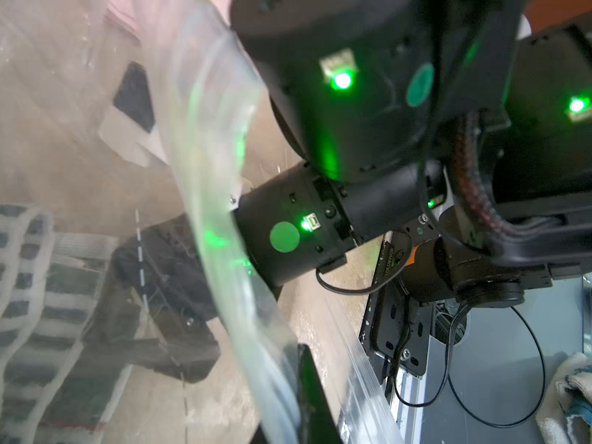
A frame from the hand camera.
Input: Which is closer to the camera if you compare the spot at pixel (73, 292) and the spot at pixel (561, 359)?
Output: The spot at pixel (73, 292)
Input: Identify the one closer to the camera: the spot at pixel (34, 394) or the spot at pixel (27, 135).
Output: The spot at pixel (34, 394)
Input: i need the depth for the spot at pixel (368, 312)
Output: Approximately 0.285m
